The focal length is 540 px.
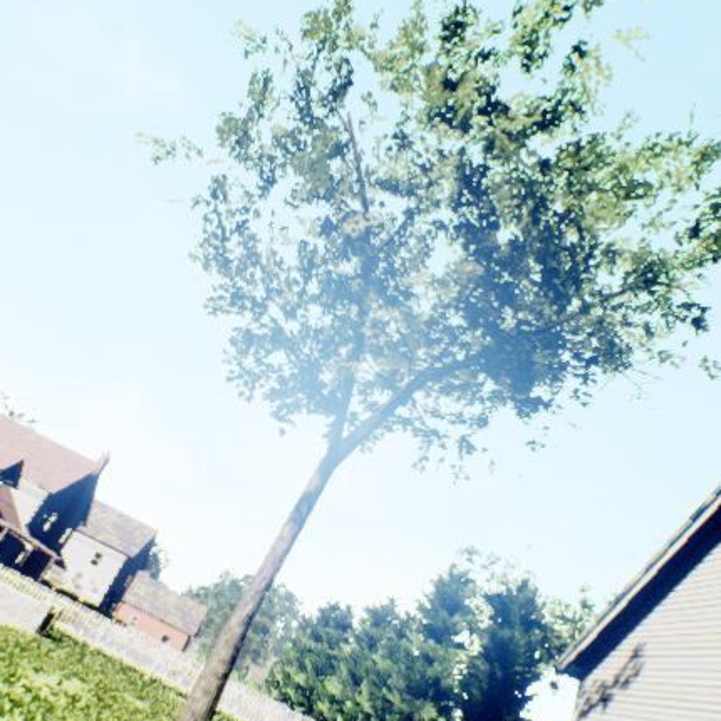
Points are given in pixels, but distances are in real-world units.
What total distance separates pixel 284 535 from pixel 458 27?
46.7ft

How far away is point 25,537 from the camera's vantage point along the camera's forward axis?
28.4 m

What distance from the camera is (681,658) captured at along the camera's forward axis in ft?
41.7

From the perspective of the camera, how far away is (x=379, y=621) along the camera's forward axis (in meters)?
42.0

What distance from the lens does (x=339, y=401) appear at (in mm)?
15421

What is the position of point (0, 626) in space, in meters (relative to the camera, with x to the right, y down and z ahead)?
(-10.14, 7.49, 13.28)

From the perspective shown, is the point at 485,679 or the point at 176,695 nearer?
the point at 176,695

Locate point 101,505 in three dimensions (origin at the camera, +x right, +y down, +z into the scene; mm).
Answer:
(-30103, 16911, 57461)

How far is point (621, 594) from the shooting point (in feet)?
48.6

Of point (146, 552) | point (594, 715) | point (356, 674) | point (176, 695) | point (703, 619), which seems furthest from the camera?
point (146, 552)

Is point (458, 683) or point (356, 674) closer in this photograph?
point (458, 683)

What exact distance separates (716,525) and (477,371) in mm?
7870

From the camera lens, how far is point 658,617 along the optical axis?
14.0 m

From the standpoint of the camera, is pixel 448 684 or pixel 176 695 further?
pixel 448 684

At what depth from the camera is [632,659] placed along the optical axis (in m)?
14.0

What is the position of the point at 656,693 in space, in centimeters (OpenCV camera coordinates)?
(693, 796, 1276)

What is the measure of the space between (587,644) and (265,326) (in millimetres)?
12889

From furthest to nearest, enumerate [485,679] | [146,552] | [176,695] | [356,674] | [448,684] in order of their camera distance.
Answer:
[146,552]
[356,674]
[448,684]
[485,679]
[176,695]

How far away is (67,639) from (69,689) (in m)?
11.5

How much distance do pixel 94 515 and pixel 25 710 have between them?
55.2 metres

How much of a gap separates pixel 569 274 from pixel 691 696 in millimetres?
11418

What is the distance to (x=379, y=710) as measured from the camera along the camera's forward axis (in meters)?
29.1

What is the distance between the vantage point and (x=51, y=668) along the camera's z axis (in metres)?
11.2
